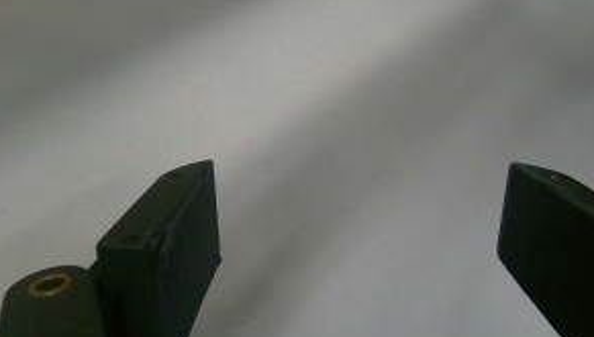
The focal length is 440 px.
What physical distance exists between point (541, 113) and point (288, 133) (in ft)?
0.493

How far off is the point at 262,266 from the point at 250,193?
0.029 meters

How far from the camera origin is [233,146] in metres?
0.177

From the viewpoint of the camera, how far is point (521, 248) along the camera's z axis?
8.9cm

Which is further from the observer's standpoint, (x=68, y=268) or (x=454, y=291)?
(x=454, y=291)

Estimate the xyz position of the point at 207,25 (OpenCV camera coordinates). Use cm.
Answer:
(-4.1, -6.5, 20.5)

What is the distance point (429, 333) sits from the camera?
0.520ft

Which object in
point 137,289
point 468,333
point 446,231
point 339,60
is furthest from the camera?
point 339,60

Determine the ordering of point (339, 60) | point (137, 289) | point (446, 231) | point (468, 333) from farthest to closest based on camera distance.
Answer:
point (339, 60), point (446, 231), point (468, 333), point (137, 289)

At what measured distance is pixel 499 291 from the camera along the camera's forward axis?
176 mm

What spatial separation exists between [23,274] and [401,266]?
0.128 m

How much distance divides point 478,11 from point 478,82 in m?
0.063

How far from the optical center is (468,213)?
19.2 centimetres

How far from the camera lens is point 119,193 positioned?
0.154 meters

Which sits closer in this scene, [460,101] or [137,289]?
[137,289]

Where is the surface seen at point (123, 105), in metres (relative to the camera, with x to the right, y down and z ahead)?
(-0.066, -0.024, 0.173)

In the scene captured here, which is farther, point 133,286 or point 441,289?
point 441,289

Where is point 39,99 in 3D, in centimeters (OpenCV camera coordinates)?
(-9.3, -2.5, 16.4)

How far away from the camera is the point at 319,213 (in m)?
0.172

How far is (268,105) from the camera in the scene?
19.3cm

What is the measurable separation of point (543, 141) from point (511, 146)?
0.079 feet

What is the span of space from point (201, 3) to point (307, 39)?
2.06 inches

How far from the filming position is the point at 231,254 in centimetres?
15.5
